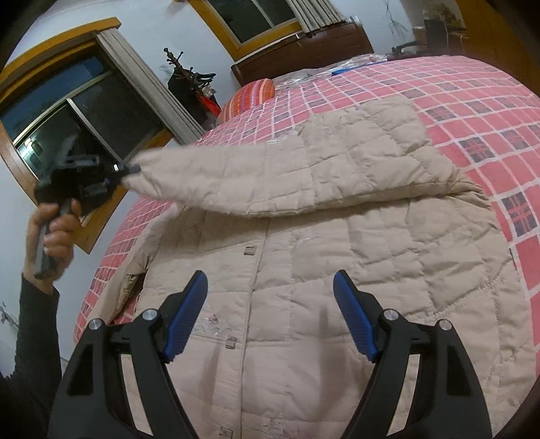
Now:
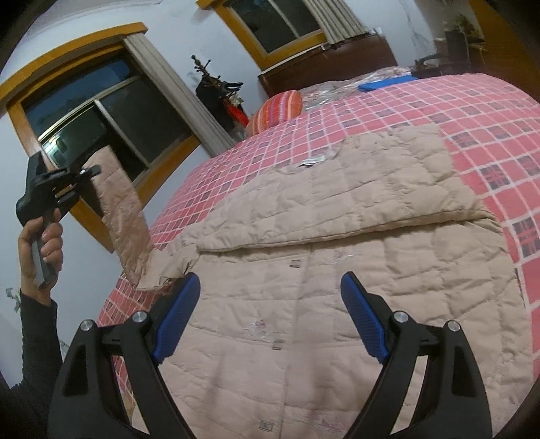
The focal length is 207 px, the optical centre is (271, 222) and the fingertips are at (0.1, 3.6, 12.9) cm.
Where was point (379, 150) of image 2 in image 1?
[343, 124]
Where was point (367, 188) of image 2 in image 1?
[327, 163]
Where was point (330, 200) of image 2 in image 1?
[286, 177]
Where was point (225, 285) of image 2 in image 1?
[179, 278]
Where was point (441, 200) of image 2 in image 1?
[410, 172]
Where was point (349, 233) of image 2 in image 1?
[301, 209]
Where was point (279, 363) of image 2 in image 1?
[232, 364]
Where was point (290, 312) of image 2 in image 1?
[242, 306]
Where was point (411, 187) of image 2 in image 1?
[375, 160]
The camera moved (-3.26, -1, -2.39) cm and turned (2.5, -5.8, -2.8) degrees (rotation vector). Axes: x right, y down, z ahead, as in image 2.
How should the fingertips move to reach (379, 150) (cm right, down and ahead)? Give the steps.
In image 1: (343, 124)
Lens distortion: noticeable, but triangulation still works here
Corrected for the turn = (343, 124) rotated by (-2.5, 5.8, 2.8) degrees = (370, 135)
Disparity in y = 135 - 150 = -15 px
Pixels from centre = 135 - 222 = -87 px
Depth = (focal length * move down - pixels from centre * move ahead) / disparity = (207 * (-1) - (-87) * (-2.39)) / (-15) = (-207 - 207.93) / (-15) = -414.93 / (-15) = 27.7 cm
Right of the camera: about 16.9 cm
Down from the camera: about -11.3 cm
From the fingertips = (right, down, depth) - fingertips = (16.9, -11.3, 27.7) - (0.1, 3.6, 12.9) = (16.8, -14.9, 14.8) cm
If I closed now, would that point be between the fingertips? no
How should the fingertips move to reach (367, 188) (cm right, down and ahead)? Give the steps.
In image 1: (327, 163)
Lens distortion: too large to triangulate
Depth: about 23.9 cm
Right of the camera: about 12.1 cm
Down from the camera: about -4.4 cm
From the fingertips = (right, down, depth) - fingertips = (12.1, -4.4, 23.9) - (0.1, 3.6, 12.9) = (12.0, -8.0, 11.0) cm
If I closed now, would that point be between the fingertips? no
